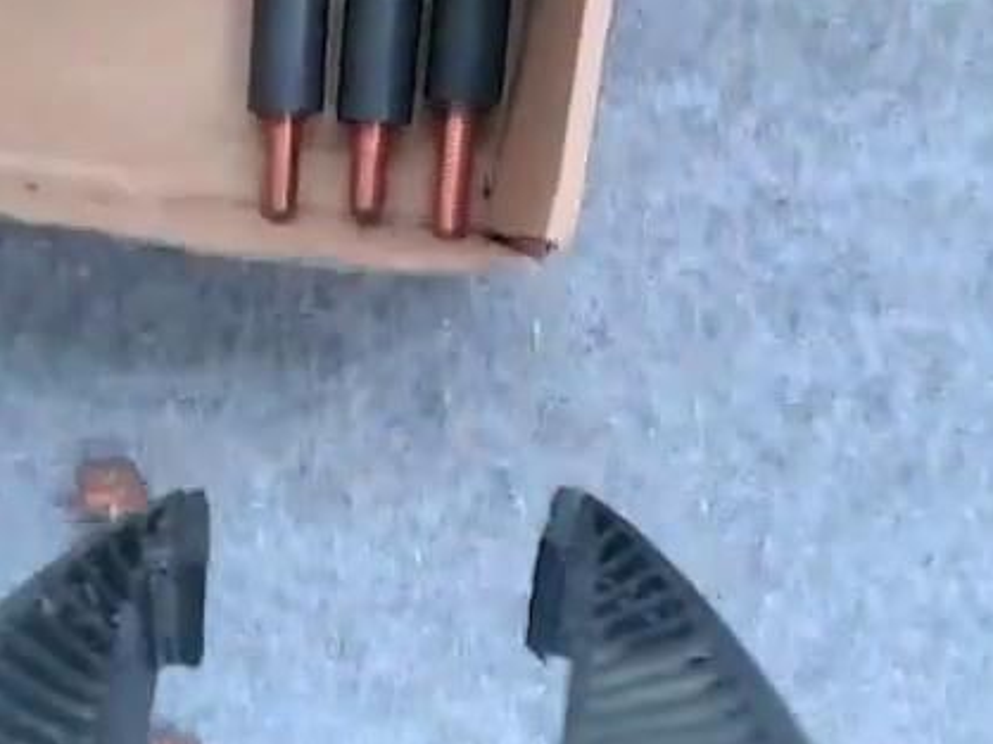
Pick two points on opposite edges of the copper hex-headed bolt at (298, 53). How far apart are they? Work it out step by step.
Actual span ≈ 1.6 cm
Edges: (253, 52), (324, 54)
Apparent span = sqrt((324 - 253)^2 + (54 - 52)^2) = 71 px
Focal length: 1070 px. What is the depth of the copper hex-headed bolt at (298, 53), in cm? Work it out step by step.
Depth = focal length * actual span / apparent span = 1070 * 1.6 / 71 = 24.1 cm
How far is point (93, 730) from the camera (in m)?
0.09
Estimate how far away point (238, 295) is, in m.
0.27
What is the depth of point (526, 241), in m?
0.21
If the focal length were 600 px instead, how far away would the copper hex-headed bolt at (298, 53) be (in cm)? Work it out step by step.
Depth = focal length * actual span / apparent span = 600 * 1.6 / 71 = 13.5 cm
